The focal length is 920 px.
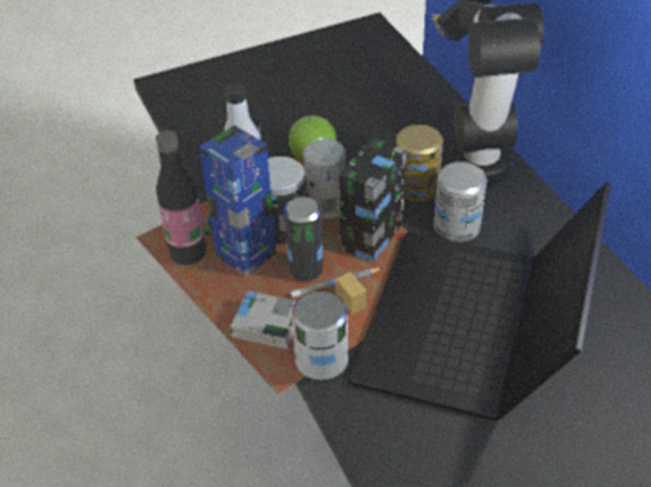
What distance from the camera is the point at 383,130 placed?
5.482 ft

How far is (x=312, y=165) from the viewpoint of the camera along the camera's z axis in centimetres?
143.0

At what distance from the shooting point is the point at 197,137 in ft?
5.487

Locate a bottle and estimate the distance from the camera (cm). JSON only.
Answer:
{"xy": [178, 203], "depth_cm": 135.2}

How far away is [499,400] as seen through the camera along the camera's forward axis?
1.229 m

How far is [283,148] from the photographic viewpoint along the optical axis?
1643 mm

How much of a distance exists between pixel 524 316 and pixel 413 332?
16.0 cm

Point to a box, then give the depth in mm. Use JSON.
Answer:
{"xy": [264, 319], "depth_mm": 1324}

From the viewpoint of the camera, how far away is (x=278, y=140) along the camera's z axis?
65.34 inches

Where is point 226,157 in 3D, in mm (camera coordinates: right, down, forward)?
(-138, -119, 1277)

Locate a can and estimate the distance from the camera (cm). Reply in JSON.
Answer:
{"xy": [421, 161], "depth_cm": 146.5}

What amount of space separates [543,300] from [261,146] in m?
0.449

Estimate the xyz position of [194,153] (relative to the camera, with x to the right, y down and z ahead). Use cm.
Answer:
(-23.4, -16.2, 164.0)

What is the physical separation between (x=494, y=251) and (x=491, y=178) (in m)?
0.162

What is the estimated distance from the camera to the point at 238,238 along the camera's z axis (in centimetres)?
136.4

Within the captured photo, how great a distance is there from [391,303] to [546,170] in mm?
573

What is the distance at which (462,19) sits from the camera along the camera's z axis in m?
1.600
